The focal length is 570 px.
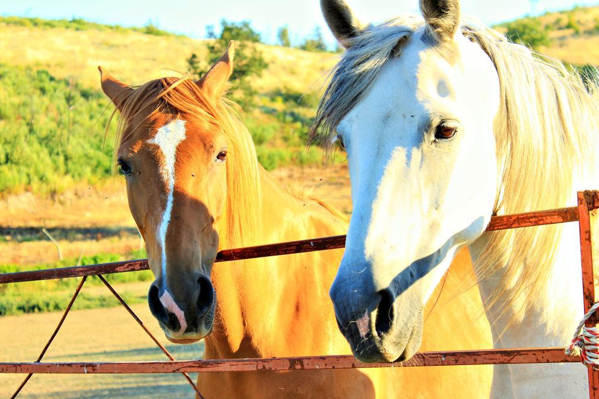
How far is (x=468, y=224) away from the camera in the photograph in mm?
1693

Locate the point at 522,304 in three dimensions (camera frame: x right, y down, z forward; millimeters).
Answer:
(716, 335, 1838)

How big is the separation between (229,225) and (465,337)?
1330 mm

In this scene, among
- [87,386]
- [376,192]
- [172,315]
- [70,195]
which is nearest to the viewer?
[376,192]

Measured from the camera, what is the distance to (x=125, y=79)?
104 feet

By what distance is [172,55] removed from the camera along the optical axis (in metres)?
39.0

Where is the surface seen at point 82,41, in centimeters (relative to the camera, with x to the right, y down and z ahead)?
(-1490, -1085, 3956)

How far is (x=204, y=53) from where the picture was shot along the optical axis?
4000 centimetres

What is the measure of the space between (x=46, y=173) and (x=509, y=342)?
71.5 ft

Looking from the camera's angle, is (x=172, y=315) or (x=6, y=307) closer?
(x=172, y=315)

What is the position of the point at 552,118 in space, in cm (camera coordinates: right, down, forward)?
(82, -26, 185)

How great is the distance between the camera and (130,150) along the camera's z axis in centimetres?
249

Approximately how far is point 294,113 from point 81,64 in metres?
13.0

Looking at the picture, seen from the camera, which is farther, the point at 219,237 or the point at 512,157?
the point at 219,237

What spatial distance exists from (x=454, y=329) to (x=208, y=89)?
67.7 inches

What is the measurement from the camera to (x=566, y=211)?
1586 millimetres

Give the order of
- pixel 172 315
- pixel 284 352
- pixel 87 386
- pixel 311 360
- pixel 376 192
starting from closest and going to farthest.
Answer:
1. pixel 376 192
2. pixel 311 360
3. pixel 172 315
4. pixel 284 352
5. pixel 87 386

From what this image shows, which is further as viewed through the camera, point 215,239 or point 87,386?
point 87,386

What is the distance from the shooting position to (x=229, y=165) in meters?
2.67

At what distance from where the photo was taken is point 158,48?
134 feet

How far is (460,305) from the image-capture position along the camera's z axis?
3.01 metres

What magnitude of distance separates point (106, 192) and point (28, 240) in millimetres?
5234

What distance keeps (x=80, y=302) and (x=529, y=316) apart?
11433mm
